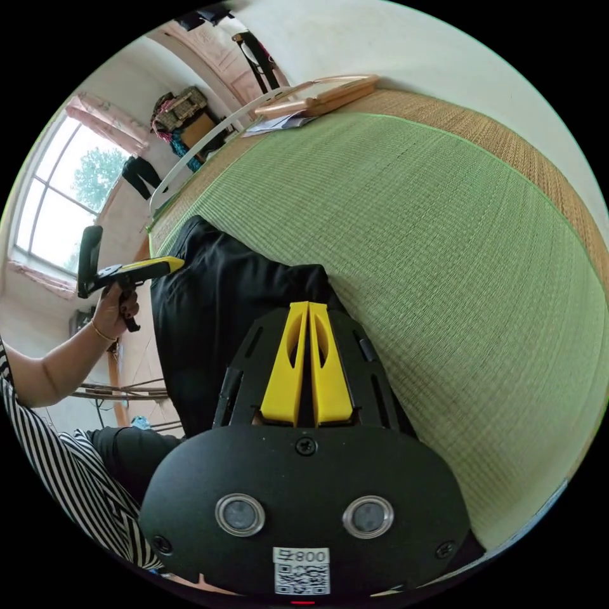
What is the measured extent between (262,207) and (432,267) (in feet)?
1.236

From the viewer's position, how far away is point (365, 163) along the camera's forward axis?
30.5cm

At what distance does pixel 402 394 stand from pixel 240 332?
0.884 ft

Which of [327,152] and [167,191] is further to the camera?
[167,191]

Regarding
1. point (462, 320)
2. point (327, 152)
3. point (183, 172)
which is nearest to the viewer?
point (462, 320)

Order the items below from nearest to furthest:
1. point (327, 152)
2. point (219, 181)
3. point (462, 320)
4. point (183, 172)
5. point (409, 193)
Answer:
point (462, 320), point (409, 193), point (327, 152), point (219, 181), point (183, 172)

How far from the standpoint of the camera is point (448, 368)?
179 mm

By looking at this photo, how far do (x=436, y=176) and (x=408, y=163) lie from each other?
0.068m

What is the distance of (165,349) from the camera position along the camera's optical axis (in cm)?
34.3

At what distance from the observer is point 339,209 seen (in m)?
0.300

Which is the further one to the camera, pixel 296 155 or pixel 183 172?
pixel 183 172

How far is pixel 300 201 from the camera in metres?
0.341

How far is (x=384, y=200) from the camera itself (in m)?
0.269

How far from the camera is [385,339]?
22.1 cm

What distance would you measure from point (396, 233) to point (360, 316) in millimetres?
146

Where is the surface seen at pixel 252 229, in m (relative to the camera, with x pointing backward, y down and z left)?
(-0.369, -0.181, 0.124)

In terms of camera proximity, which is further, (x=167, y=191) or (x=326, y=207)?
(x=167, y=191)

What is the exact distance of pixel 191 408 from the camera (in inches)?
11.19

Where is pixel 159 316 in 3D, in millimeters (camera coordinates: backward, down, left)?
(-381, 15, 395)

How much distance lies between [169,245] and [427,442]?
87.9cm

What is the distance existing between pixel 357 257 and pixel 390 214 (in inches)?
4.03

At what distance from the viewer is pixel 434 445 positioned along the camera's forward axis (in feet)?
0.514

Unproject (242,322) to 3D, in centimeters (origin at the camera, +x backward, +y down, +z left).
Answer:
(-30.2, 2.1, 11.4)
